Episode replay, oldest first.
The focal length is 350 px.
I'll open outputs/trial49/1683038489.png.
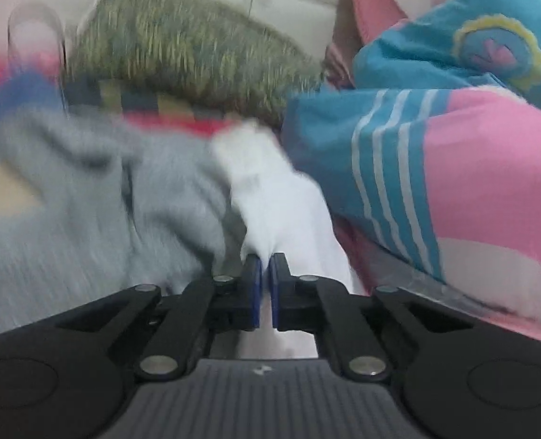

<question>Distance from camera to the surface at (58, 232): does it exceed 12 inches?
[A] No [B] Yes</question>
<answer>A</answer>
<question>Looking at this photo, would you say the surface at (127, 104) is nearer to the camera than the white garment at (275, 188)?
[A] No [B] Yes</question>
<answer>A</answer>
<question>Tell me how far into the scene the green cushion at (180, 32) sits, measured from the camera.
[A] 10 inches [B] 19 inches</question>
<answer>B</answer>
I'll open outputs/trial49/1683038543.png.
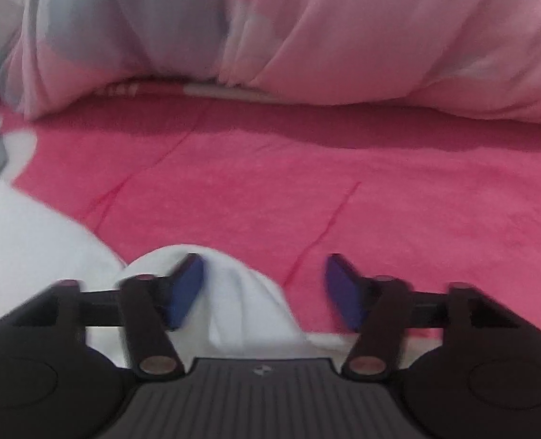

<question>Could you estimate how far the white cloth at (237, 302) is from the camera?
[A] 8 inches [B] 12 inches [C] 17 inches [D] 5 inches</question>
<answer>D</answer>
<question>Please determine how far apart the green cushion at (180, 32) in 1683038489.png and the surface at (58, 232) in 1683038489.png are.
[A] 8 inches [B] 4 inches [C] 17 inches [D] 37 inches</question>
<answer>C</answer>
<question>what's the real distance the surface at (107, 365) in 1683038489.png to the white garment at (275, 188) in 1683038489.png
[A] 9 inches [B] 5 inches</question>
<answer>B</answer>
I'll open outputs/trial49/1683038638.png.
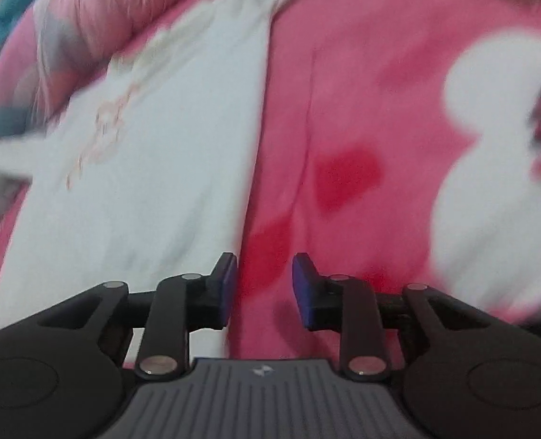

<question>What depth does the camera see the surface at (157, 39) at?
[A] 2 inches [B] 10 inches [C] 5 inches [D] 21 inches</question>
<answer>D</answer>
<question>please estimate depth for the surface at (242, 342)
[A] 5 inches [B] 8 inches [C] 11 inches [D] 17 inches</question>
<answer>B</answer>
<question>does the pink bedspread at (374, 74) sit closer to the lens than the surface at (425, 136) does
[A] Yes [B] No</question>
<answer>B</answer>
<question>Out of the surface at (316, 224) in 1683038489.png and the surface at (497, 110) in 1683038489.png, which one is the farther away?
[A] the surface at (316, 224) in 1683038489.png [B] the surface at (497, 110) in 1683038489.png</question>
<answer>B</answer>
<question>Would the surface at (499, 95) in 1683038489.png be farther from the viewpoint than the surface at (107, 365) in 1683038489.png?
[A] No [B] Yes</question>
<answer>B</answer>
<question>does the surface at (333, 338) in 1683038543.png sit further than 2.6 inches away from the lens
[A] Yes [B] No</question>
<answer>A</answer>
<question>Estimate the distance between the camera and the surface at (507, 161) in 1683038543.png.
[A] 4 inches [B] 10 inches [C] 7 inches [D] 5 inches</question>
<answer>C</answer>
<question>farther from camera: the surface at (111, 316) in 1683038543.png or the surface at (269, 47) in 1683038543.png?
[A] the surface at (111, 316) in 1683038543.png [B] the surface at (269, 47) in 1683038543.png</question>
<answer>B</answer>
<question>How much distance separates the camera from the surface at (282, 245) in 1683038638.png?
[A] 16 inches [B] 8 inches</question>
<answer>B</answer>
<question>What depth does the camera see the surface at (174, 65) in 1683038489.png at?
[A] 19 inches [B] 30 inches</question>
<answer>A</answer>
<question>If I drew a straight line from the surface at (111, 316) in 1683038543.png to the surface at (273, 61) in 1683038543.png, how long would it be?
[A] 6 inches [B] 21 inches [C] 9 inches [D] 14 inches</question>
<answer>A</answer>
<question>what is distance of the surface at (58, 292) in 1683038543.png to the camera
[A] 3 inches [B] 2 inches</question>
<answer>A</answer>
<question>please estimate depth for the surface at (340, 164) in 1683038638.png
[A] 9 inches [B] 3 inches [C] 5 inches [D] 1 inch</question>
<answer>A</answer>
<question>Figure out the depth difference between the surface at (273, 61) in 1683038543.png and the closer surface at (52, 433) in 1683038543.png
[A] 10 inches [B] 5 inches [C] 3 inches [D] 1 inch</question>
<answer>B</answer>
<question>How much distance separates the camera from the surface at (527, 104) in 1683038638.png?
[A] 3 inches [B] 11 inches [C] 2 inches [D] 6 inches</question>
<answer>D</answer>
